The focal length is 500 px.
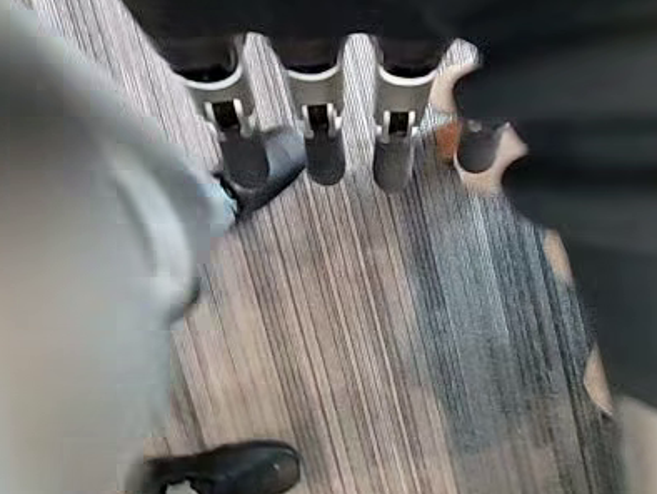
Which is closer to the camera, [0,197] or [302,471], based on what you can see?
[0,197]

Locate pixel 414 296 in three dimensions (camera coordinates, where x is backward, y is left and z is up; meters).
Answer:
(-0.603, -0.103, -0.058)

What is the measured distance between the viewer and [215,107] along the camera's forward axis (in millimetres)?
138

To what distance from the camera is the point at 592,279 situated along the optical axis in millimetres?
64

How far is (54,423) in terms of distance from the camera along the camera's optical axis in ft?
0.39

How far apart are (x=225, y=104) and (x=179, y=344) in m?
0.49

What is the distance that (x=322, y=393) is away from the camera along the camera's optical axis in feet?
2.00

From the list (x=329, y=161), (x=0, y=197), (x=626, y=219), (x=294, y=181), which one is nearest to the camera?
(x=626, y=219)

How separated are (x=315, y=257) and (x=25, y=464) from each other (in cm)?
47.4

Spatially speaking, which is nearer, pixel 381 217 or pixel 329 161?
pixel 329 161

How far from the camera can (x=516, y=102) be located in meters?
0.06

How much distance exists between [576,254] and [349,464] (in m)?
0.62

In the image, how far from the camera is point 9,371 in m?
0.11

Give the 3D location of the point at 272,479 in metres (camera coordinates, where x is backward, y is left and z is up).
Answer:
(-0.589, 0.062, -0.260)

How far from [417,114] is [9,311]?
116 millimetres

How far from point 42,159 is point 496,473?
2.207ft

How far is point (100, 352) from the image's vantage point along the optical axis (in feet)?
0.43

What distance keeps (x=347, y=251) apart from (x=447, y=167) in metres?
0.15

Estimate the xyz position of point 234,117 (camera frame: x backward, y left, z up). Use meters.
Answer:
(-0.144, 0.027, 0.037)

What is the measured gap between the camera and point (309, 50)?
0.416 feet

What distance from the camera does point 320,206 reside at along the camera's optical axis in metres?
0.57

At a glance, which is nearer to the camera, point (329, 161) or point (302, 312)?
point (329, 161)

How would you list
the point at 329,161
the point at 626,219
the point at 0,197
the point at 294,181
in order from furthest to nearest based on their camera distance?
the point at 294,181
the point at 329,161
the point at 0,197
the point at 626,219
